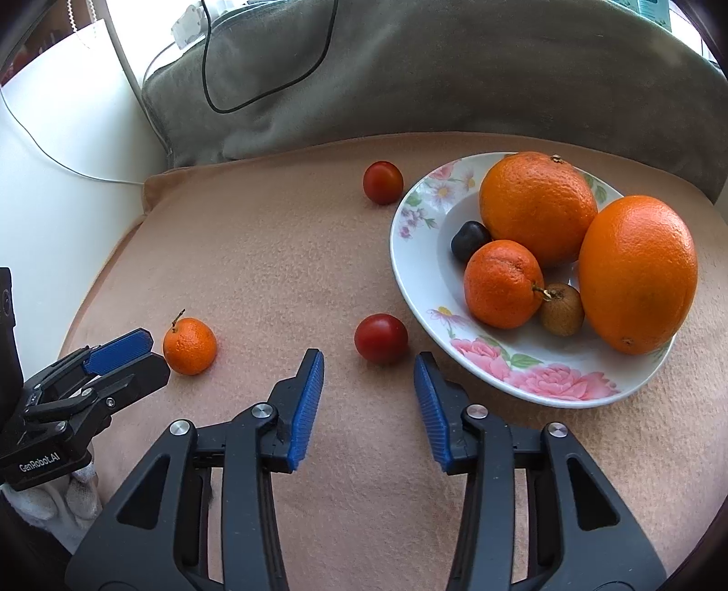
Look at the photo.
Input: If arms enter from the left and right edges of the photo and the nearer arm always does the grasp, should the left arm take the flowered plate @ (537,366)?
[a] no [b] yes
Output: a
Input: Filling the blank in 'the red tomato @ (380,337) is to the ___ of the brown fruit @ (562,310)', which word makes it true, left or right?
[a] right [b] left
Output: b
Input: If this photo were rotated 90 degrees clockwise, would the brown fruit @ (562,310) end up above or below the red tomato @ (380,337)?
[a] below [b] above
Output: a
